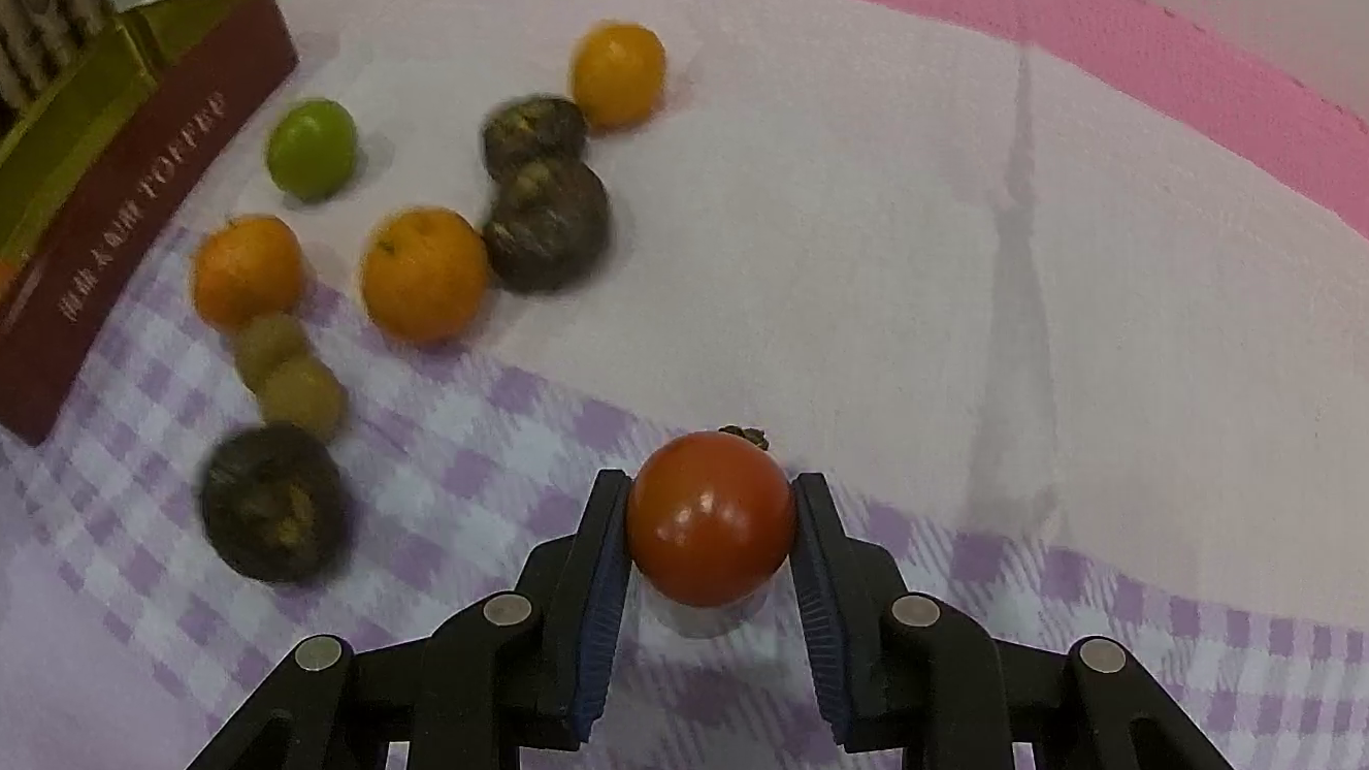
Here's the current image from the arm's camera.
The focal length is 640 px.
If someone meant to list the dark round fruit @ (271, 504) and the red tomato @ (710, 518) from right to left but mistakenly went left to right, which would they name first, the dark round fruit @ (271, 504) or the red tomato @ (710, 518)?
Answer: the dark round fruit
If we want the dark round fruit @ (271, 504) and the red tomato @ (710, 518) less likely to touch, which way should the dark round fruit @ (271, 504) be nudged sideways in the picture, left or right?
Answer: left
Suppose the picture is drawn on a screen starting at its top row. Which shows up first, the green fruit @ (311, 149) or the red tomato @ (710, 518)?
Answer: the green fruit
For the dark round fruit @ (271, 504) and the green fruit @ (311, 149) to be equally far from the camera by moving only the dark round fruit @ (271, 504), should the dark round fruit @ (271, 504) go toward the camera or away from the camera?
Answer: away from the camera
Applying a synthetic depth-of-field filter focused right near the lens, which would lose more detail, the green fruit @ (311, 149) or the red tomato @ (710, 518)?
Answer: the green fruit
